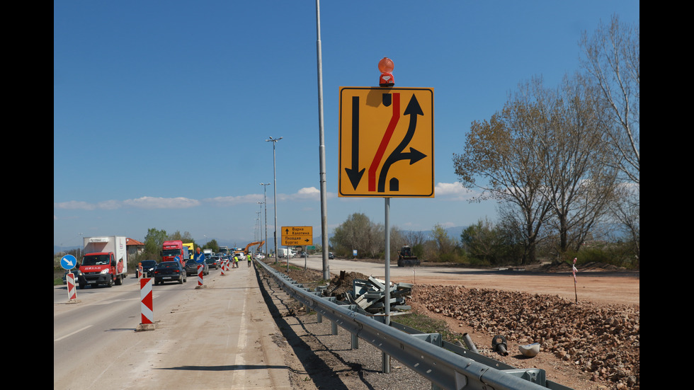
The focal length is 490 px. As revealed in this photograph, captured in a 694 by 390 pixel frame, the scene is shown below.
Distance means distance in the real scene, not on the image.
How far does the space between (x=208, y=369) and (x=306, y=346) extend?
2.06m

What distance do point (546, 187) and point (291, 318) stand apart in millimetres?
33000

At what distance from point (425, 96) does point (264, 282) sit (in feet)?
85.1

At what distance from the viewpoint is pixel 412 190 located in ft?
17.7

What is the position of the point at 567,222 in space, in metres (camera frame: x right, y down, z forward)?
(17.78, 2.23, 39.09)

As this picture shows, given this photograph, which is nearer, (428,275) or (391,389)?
(391,389)

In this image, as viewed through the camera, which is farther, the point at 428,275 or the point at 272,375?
the point at 428,275

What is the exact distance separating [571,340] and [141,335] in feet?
28.9

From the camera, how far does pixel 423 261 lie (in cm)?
6394

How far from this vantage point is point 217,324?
12.1m

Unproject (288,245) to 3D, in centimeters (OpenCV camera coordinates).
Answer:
(-372, 324, 3088)

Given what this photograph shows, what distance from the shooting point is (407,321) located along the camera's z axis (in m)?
10.6

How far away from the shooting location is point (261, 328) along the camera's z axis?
11.1 metres

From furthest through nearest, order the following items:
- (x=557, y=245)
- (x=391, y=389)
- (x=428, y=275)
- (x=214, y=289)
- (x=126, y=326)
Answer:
(x=557, y=245), (x=428, y=275), (x=214, y=289), (x=126, y=326), (x=391, y=389)

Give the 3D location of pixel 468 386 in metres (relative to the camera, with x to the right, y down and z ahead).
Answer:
(0.93, 1.47, 3.72)

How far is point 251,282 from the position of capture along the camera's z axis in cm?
3056

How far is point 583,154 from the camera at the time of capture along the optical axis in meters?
37.8

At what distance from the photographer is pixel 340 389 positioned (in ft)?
19.0

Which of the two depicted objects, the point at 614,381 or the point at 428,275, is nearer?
the point at 614,381

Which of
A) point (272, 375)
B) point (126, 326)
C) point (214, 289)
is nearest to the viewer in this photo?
point (272, 375)

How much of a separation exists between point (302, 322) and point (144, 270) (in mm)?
34979

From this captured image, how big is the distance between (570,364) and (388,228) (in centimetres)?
384

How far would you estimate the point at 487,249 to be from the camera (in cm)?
4806
